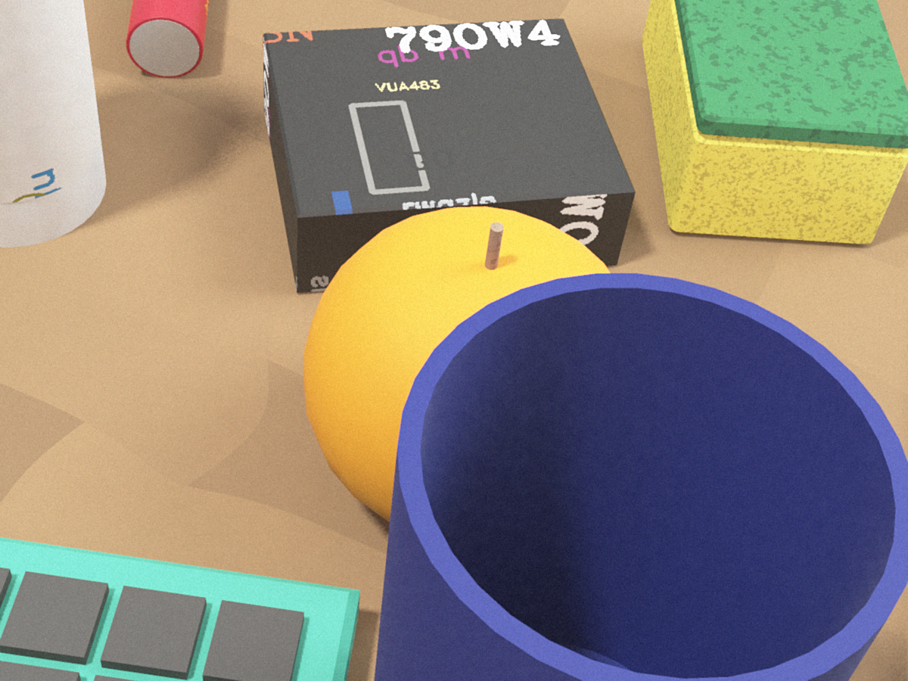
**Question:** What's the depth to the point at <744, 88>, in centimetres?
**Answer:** I'd say 34.8 cm.

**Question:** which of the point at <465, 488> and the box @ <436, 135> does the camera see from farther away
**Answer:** The box @ <436, 135> is the more distant one.

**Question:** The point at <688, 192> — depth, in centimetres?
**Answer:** The depth is 35.8 cm.

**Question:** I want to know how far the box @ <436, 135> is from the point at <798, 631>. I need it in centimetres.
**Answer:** Best guess: 17.0 cm.

